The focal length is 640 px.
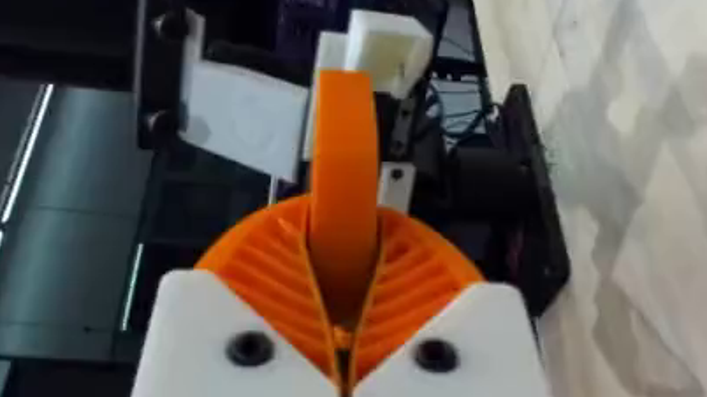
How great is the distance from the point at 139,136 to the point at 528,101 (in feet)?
1.06

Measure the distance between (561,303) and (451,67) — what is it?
2.780ft

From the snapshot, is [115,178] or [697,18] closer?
[697,18]

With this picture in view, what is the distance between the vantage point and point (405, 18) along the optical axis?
1.060ft

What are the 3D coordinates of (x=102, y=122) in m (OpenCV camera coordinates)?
(-1.349, -0.412, 3.400)

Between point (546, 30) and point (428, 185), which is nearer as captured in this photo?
point (428, 185)

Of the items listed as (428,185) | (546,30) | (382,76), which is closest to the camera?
(382,76)

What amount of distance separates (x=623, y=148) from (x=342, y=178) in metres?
0.30

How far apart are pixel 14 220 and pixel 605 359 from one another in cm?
326.0

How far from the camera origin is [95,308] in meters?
3.00

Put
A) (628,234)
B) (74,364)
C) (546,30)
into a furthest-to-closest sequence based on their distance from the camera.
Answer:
(74,364) → (546,30) → (628,234)

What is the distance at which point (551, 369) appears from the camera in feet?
1.54

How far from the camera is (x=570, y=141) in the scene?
0.47 meters

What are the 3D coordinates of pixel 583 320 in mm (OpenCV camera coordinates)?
(149, 80, 430)

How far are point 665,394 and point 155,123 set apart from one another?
330 millimetres

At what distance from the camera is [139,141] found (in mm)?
419

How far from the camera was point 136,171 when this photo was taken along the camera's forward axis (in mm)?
3327

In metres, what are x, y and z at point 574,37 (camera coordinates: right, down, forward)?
(0.164, -0.121, 0.483)

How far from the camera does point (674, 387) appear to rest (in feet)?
1.09

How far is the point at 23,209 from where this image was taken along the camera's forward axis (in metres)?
3.13

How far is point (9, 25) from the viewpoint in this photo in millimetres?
3118

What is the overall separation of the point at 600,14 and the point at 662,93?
0.10 meters

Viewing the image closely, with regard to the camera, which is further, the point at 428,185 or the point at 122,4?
the point at 122,4
